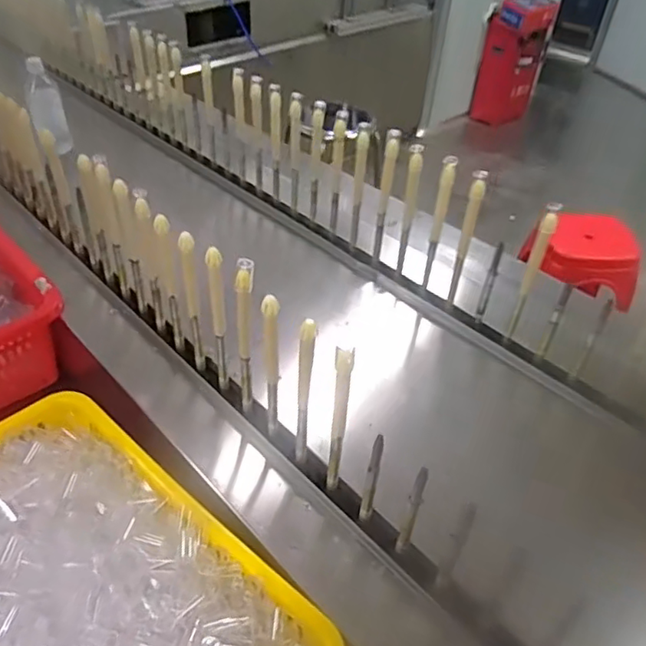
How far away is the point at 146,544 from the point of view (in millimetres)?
564

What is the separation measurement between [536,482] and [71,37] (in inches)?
55.29

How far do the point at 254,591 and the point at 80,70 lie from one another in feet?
4.611

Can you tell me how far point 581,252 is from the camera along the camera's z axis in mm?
1765

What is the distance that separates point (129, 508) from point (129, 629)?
0.124 meters

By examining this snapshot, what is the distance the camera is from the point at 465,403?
83.5cm

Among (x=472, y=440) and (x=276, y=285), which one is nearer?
(x=472, y=440)

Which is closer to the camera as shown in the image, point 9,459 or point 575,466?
point 9,459

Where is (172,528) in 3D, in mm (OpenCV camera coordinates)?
(-154, 210, 577)

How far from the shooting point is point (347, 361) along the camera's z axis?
524 millimetres

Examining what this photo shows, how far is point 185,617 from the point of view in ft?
1.693

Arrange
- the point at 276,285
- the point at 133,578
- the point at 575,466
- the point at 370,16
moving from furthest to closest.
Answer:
the point at 370,16 → the point at 276,285 → the point at 575,466 → the point at 133,578

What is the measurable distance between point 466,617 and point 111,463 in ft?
1.336

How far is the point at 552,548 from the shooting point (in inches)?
27.95

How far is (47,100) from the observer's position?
117.3cm

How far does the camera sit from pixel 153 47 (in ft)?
3.806

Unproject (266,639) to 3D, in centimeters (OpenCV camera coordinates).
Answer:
(-5.1, 29.1, 51.4)

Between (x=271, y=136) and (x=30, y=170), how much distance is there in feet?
1.324

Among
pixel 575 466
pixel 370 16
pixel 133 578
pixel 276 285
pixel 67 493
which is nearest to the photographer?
pixel 133 578

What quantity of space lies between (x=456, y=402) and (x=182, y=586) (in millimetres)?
462

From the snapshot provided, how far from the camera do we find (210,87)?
111.2 cm

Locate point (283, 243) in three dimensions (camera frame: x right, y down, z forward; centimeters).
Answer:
(-7.8, -14.9, 115.5)
